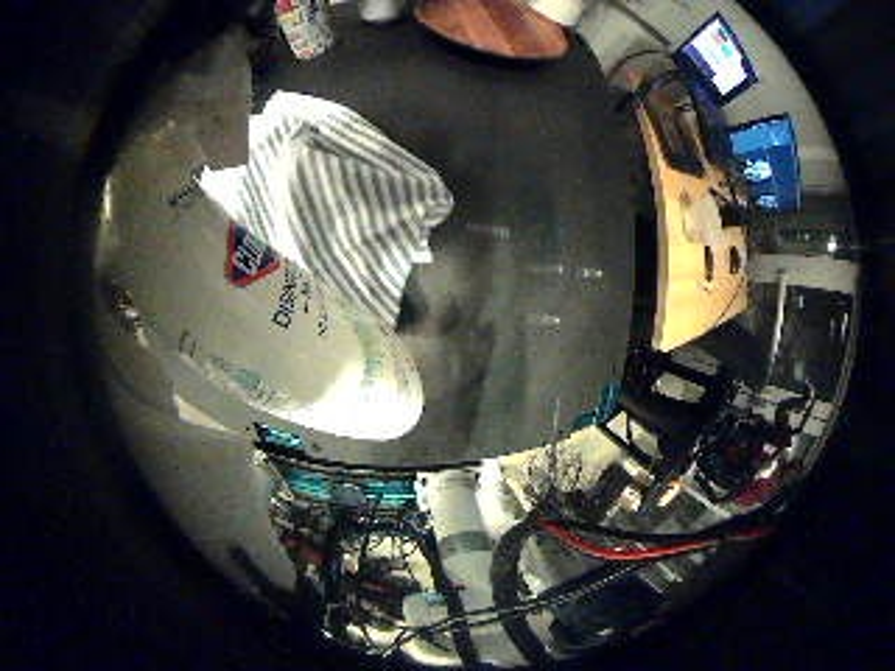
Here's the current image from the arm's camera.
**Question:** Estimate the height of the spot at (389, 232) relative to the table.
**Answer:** 2.1 in

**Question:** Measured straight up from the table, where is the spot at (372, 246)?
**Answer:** 1.9 in

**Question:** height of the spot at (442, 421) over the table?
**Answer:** 0.0 in

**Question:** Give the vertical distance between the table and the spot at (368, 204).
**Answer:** 2.2 in

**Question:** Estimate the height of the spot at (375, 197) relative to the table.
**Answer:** 2.3 in

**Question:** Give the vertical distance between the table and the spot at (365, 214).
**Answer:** 2.2 in

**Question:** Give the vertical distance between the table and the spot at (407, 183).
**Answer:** 2.3 in

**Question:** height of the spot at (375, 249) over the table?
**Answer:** 1.7 in

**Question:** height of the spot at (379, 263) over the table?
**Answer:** 1.7 in

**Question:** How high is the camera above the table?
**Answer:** 9.0 in

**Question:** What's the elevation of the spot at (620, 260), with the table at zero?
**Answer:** 0.0 in

